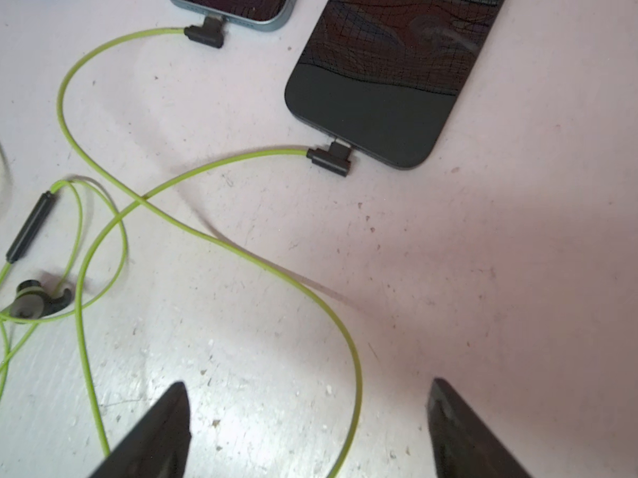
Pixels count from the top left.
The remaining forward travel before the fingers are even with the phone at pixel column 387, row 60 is 0.107m.
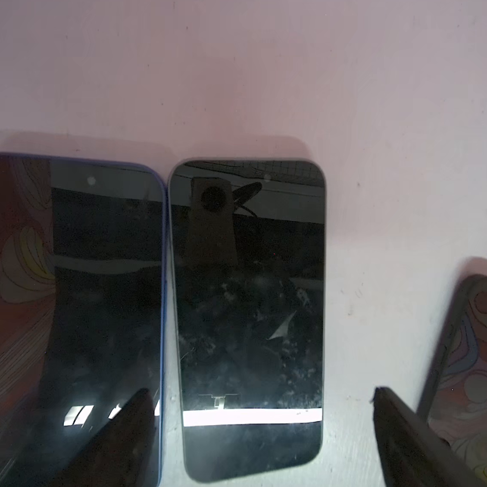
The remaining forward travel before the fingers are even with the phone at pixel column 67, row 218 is 0.049m.
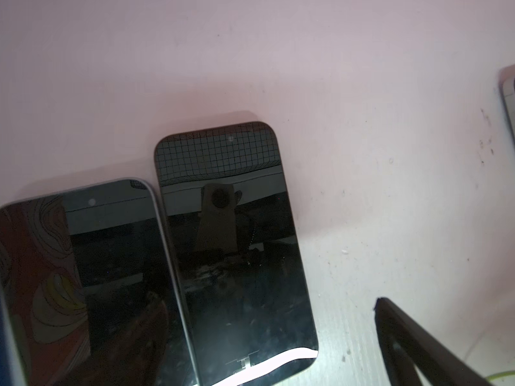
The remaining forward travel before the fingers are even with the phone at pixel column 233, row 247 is 0.038m.
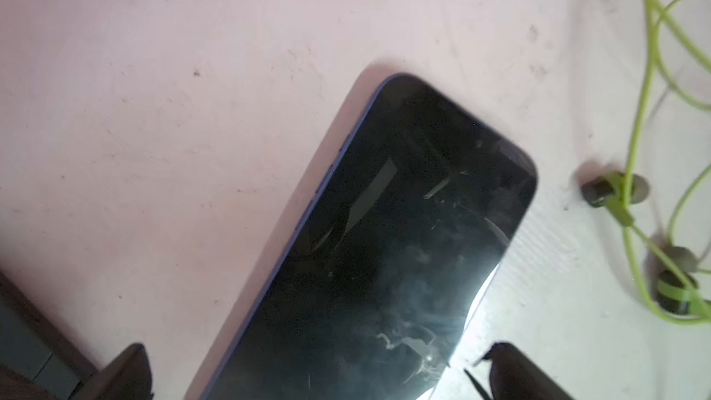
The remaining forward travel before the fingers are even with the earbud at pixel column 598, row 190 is 0.068m.
